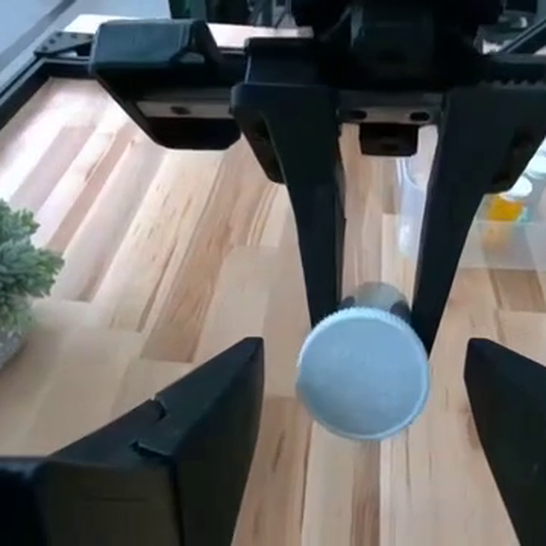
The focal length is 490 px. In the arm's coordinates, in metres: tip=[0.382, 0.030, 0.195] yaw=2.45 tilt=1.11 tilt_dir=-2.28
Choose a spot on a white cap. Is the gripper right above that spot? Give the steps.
White cap: pixel (363, 372)
Going straight down, the gripper lands at: (374, 362)
Gap right in the image ≈ -0.003 m
Gap up in the image ≈ -0.007 m
Image right, in the arm's axes = (cos(yaw), sin(yaw)) = (cos(2.45), sin(2.45)) = (-0.770, 0.638)
Image up, in the arm's axes = (-sin(yaw), cos(yaw)) = (-0.638, -0.770)
Move = gap right × image right + gap up × image up = -0.003 × (-0.770, 0.638) + (-0.007) × (-0.638, -0.770) = (0.007, 0.003) m
Goal = tip + move = (0.382, 0.030) + (0.007, 0.003) = (0.389, 0.033) m
Distance to move = √(0.007² + 0.003²) = 0.008 m
Lined up (within 0.02 m)? 0.008 < 0.02, so yes
